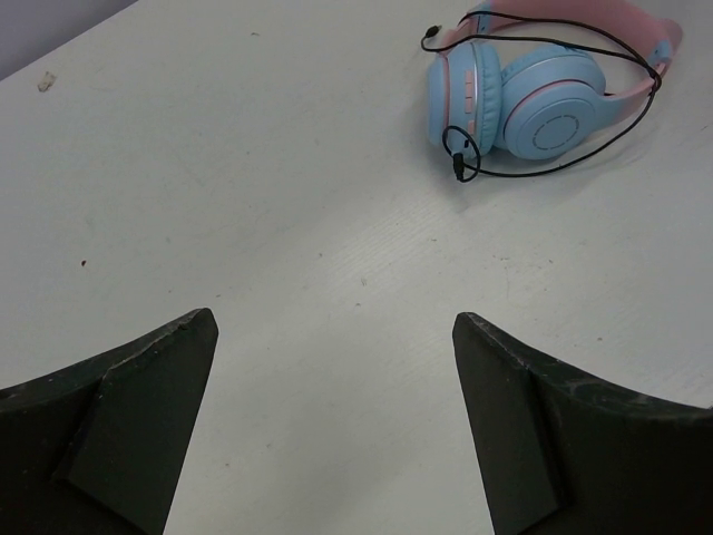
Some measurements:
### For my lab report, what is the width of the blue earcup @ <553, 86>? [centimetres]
6.9 cm

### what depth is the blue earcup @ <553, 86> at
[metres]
0.300 m

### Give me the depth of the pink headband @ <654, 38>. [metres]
0.360 m

